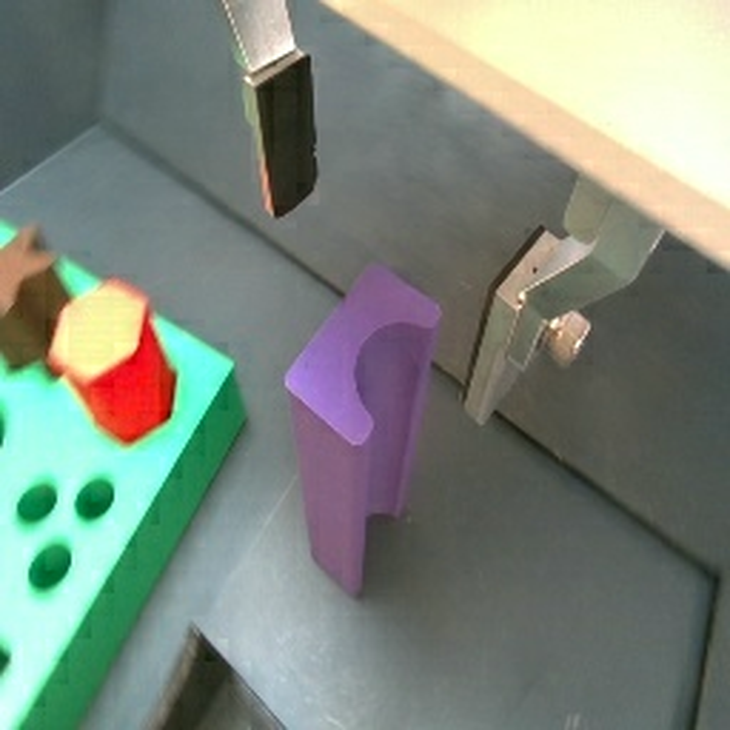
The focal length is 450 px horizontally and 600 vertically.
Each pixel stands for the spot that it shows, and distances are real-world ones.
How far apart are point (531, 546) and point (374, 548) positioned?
0.102m

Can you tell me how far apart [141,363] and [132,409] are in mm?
25

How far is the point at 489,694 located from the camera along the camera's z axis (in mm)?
250

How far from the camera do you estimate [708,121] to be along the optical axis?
0.188 ft

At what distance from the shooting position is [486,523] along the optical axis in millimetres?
295

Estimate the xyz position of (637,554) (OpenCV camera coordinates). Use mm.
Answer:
(182, 92, 286)

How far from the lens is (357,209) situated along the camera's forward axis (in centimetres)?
36.1

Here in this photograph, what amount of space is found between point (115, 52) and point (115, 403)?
0.367m

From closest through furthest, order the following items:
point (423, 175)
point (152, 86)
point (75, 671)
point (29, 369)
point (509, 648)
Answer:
point (75, 671) < point (509, 648) < point (29, 369) < point (423, 175) < point (152, 86)

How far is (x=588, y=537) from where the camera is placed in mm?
291

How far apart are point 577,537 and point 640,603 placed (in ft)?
0.143

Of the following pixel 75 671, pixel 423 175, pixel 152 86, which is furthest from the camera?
pixel 152 86

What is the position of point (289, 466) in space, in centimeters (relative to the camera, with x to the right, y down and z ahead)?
(-4.7, 5.3, 31.1)

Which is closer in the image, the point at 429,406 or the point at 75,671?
the point at 75,671

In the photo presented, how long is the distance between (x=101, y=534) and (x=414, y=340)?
0.611 ft

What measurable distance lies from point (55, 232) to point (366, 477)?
0.393 metres

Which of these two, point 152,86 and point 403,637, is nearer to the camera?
point 403,637

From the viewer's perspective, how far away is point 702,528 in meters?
0.275

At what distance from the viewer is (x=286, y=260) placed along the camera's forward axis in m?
0.399

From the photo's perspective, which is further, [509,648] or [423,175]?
[423,175]

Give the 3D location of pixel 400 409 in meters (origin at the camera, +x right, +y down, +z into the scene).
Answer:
(0.022, 0.016, 0.217)

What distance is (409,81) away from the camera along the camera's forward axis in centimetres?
33.4

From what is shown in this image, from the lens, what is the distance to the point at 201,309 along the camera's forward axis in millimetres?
373
